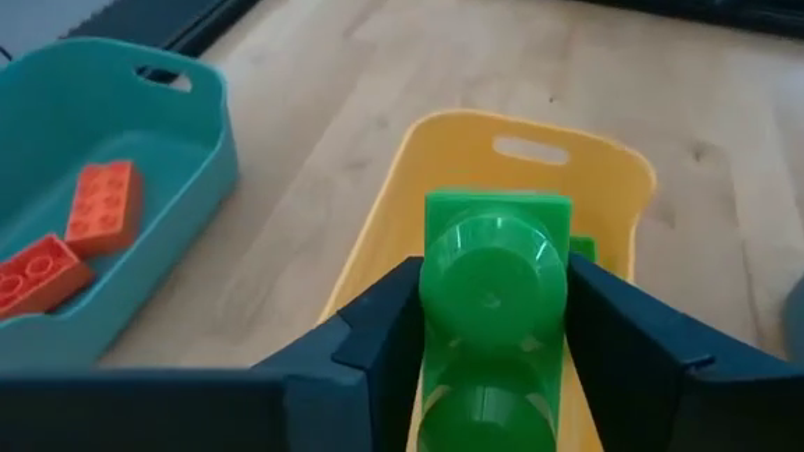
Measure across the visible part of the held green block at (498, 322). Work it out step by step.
True span ≈ 2.8 cm
Endpoints: (424, 320), (564, 325)
Span in the image = √((564 - 424)² + (325 - 320)²) = 140 px
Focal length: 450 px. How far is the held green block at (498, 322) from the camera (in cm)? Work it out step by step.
Distance = focal length · true span / span in the image = 450 · 2.8 / 140 = 9.0 cm
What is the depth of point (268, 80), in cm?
41.1
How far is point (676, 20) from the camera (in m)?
0.506
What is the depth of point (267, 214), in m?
0.319
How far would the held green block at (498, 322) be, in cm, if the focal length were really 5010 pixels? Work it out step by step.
Distance = focal length · true span / span in the image = 5010 · 2.8 / 140 = 100.2 cm
